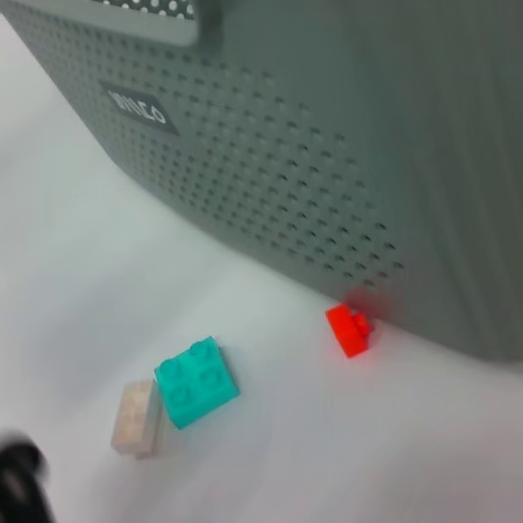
distance from camera to the small red plastic block @ x=348, y=328? A rough figure will do.
Answer: 0.33 meters
distance from camera to the teal studded plastic brick? A rough figure will do.
Answer: 0.35 meters
distance from camera to the small cream-coloured block @ x=134, y=420? A rough figure will do.
Answer: 0.36 meters
distance from camera to the white tabletop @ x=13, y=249? A rough figure will do.
Answer: 0.51 meters
Ignore everything else; how wide is the small cream-coloured block @ x=134, y=420? A rough figure will do.
Answer: 0.02 meters
Distance, the small cream-coloured block @ x=134, y=420 to the small red plastic block @ x=348, y=328? A rough figure will do.
Answer: 0.10 meters
